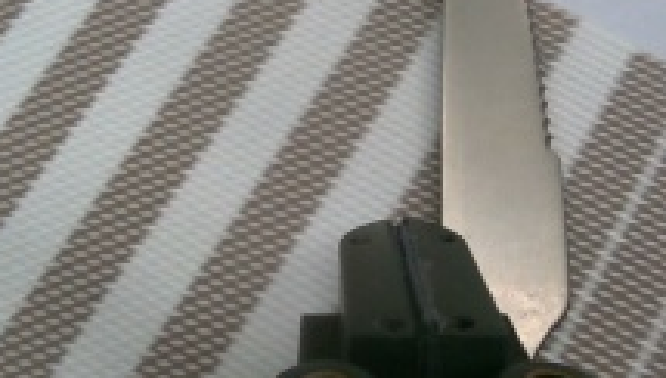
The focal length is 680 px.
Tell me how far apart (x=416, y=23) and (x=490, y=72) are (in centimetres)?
1.7

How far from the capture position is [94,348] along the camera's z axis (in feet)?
0.356

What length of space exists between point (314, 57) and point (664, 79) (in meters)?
0.063

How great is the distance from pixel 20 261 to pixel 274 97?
2.05 inches

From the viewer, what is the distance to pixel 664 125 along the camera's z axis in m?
0.119

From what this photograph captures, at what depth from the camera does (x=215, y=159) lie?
119 millimetres

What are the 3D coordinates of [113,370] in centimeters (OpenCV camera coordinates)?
(-3.6, 3.0, 10.7)

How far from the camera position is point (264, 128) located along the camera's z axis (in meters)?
0.121

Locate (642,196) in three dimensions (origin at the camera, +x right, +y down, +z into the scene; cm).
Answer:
(5.3, 0.1, 11.5)

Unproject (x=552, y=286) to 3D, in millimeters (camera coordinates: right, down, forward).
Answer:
(33, 15, 99)

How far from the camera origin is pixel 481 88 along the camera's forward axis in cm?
12.1

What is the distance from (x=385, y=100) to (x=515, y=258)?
0.041 meters

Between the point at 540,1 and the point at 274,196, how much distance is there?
0.201 ft

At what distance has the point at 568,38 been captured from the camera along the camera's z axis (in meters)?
0.125

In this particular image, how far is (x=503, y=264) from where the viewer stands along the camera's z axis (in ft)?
0.306

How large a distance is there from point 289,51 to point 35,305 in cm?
6.3

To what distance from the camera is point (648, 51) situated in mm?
124

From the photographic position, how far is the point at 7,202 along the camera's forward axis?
0.117 m
